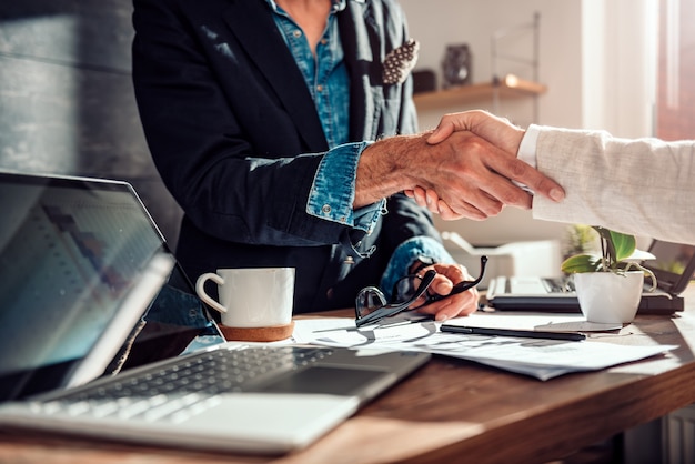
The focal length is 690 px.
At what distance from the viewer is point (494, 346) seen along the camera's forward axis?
75 centimetres

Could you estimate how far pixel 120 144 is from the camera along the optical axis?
263 cm

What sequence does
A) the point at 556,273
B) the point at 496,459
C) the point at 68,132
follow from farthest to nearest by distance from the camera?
1. the point at 556,273
2. the point at 68,132
3. the point at 496,459

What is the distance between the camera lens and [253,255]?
1.31 meters

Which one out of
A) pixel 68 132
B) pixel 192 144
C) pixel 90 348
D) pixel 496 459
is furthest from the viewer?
pixel 68 132

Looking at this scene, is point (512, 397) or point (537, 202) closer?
point (512, 397)

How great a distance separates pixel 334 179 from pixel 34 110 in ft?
5.85

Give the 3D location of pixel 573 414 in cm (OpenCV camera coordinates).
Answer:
(18, 14, 53)

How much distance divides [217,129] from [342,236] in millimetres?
355

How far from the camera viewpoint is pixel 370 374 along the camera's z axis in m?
0.58

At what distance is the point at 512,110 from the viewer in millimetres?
3236

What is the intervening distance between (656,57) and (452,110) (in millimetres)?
973

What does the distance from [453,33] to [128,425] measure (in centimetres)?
325

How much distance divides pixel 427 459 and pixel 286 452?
9 centimetres

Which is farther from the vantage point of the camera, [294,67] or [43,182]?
[294,67]

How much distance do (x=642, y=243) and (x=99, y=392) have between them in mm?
2651

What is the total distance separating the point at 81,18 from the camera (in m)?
2.52

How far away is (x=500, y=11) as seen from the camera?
3240 mm

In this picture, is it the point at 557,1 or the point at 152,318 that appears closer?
the point at 152,318

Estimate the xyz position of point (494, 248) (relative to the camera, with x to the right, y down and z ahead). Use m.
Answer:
(0.64, 0.07, 2.99)

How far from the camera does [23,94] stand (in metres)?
2.36

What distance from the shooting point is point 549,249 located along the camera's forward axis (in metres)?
2.89

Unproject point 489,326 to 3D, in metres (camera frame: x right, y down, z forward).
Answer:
(0.19, 0.13, 0.92)
